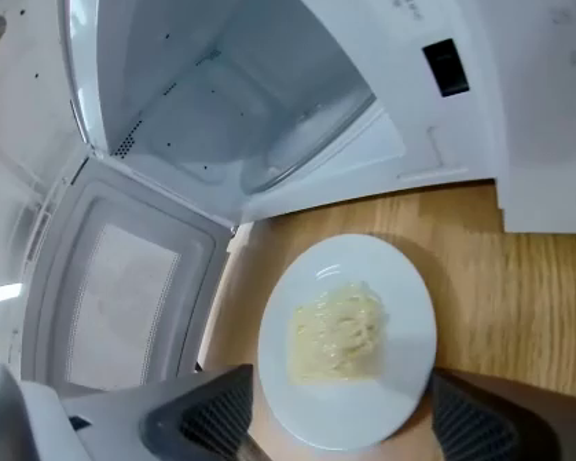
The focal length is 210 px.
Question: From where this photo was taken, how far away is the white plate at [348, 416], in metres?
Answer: approximately 0.093 metres

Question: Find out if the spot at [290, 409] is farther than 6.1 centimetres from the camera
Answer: yes

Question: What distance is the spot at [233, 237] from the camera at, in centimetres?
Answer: approximately 34.0 centimetres

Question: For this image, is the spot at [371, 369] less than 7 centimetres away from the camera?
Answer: no

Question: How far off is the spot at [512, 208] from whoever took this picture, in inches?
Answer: approximately 2.3 inches

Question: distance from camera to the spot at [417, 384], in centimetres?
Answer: approximately 7.4 centimetres

